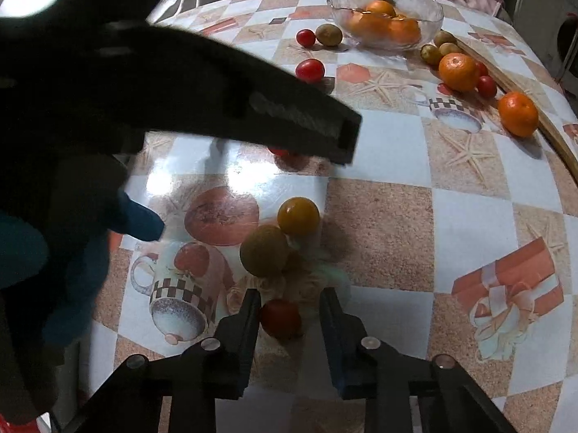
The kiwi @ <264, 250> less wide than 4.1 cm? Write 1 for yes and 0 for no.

1

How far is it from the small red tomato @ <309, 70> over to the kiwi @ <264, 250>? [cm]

About 15 cm

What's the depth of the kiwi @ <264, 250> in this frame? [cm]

About 12 cm

